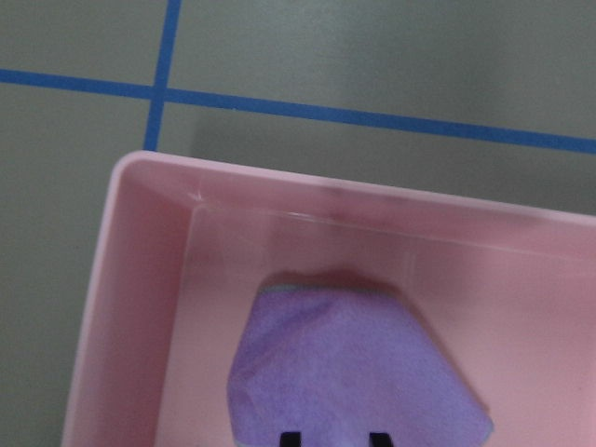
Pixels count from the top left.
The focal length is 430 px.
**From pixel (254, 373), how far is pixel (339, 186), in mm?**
My estimate is 122 millimeters.

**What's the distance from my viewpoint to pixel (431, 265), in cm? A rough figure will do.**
It's 30 centimeters away.

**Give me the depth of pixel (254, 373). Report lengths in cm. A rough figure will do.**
The camera is 25 centimeters from pixel (254, 373).

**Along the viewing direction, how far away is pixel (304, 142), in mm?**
About 310 millimeters from the camera.

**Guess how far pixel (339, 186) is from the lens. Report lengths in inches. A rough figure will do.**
I'd estimate 8 inches.

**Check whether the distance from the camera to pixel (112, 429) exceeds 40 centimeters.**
no

